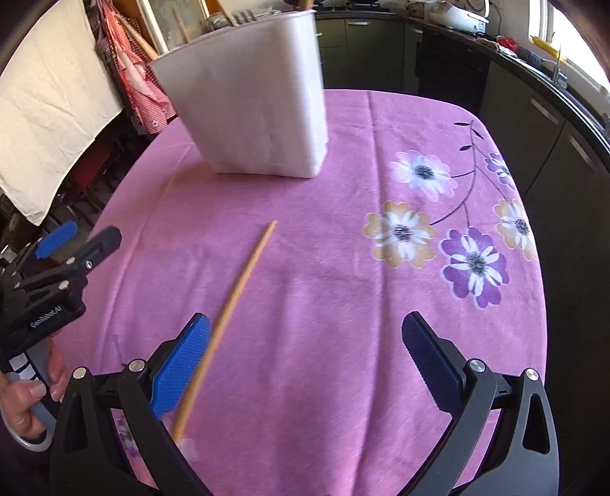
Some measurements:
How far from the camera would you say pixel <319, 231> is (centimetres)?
I'd estimate 19.4 centimetres.
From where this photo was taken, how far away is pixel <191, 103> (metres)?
The depth is 0.157 metres.
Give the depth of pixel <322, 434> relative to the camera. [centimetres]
Around 12.0 centimetres.
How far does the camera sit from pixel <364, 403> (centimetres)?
12.6 centimetres.
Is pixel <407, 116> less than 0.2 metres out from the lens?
No
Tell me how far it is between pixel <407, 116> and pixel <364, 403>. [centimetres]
approx 33.4 centimetres
